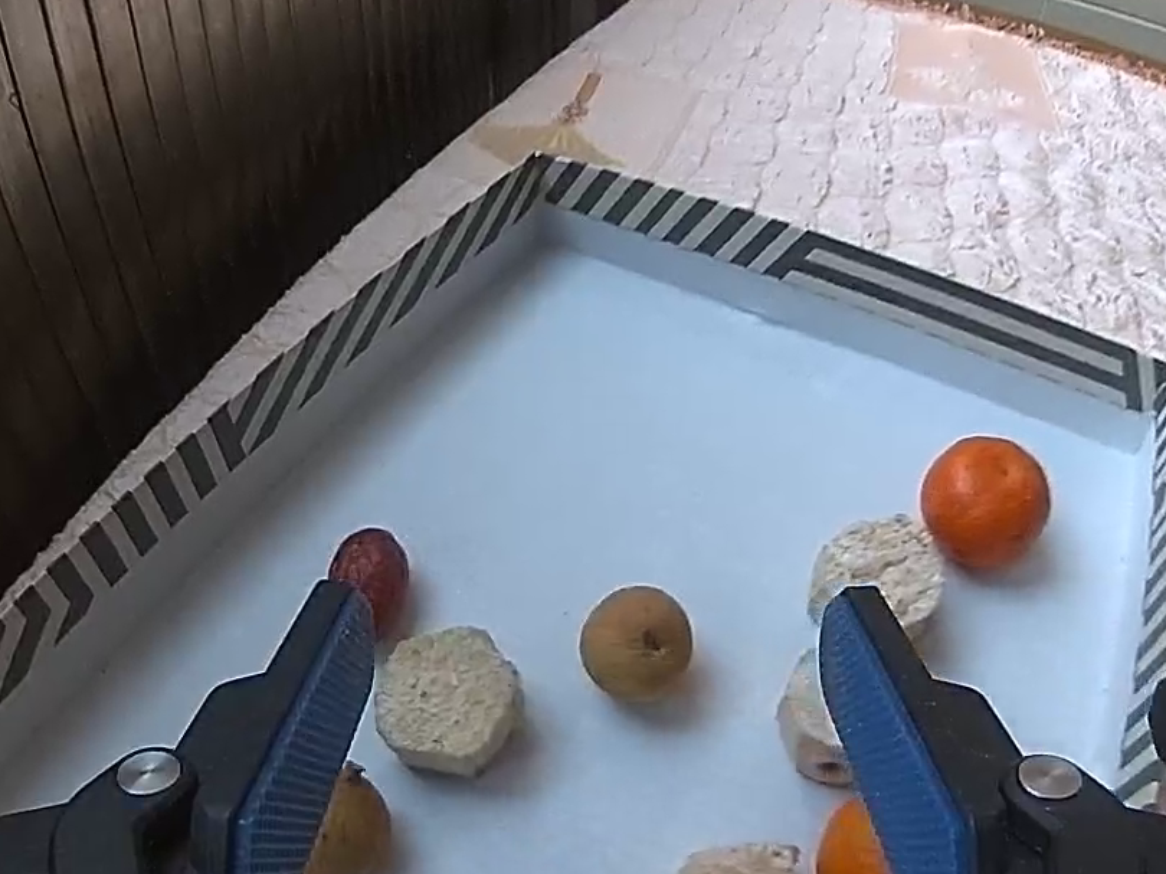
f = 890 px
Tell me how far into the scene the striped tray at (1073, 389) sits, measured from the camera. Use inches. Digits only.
9.6
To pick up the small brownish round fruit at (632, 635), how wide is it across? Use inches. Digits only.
0.9
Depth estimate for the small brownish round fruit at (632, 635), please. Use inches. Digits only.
7.0
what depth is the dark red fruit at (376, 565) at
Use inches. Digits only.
7.9
